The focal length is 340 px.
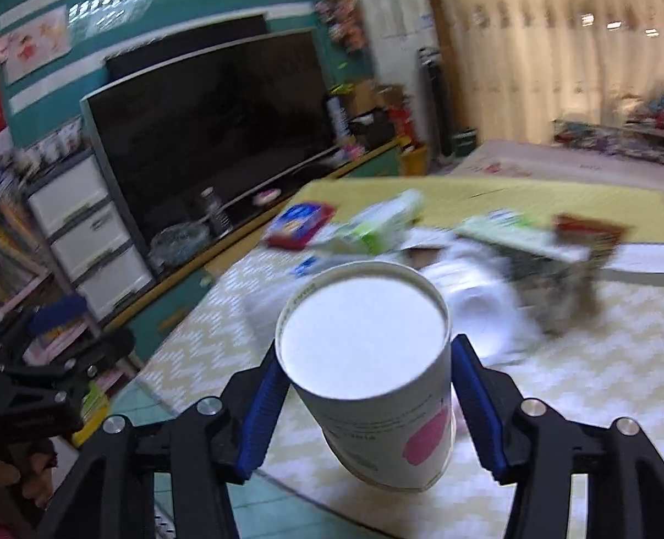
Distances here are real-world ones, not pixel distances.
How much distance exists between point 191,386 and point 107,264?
1215 mm

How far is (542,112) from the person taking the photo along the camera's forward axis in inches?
85.17

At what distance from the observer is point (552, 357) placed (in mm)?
225

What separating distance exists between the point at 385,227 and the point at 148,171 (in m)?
1.440

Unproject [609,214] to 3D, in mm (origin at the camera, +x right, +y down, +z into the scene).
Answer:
(351, -68, 321)

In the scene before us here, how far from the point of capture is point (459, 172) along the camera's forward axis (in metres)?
1.914

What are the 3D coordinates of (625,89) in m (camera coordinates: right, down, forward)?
(2.214, -1.392, 1.573)

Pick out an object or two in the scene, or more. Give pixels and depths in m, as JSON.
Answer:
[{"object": "paper cup", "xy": [374, 381], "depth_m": 0.086}]

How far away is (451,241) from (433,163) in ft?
8.046

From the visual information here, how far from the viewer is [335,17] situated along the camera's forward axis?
199.2 cm

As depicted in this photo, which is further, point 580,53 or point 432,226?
point 580,53

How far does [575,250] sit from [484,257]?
3.00 inches

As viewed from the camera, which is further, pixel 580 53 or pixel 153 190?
pixel 580 53

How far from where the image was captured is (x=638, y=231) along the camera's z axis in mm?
283

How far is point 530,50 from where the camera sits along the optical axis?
1.920 m

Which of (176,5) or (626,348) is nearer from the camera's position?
(626,348)

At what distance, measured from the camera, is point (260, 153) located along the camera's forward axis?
6.058 ft

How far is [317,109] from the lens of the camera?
2022mm
